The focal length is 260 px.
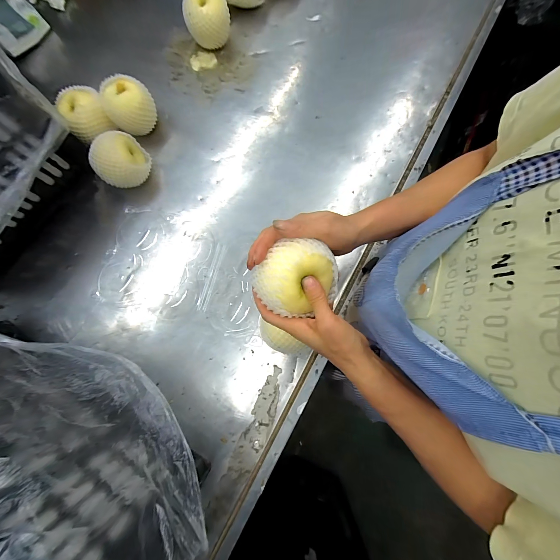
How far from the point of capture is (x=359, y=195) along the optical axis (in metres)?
0.53

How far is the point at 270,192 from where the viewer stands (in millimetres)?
537

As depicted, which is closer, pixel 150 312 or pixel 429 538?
pixel 150 312

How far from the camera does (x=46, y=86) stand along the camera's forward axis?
662 millimetres

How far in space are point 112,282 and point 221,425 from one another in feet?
1.13

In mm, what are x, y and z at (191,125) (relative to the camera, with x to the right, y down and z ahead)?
(-199, -349, 585)

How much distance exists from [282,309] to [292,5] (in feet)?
2.51

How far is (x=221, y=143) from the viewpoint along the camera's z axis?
57.4cm

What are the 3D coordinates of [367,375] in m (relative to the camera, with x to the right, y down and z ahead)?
(0.086, 0.095, 0.256)

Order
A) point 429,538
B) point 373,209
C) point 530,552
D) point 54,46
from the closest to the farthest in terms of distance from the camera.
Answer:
point 530,552
point 373,209
point 54,46
point 429,538

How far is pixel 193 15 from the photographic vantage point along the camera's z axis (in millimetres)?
540

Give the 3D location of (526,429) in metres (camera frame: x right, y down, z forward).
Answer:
(0.149, 0.090, 0.156)

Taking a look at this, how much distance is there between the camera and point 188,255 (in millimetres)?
524

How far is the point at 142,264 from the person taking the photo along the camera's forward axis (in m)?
0.52

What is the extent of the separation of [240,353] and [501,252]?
1.332 ft

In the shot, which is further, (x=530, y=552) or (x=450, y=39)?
(x=450, y=39)

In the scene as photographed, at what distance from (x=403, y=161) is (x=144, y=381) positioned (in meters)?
0.63

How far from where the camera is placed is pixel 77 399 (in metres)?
0.32

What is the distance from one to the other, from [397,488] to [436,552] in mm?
248

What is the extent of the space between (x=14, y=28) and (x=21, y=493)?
0.92 m

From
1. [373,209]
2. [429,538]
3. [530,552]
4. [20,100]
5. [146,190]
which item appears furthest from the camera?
[429,538]

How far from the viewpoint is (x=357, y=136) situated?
564 millimetres

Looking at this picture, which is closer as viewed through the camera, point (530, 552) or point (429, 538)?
point (530, 552)
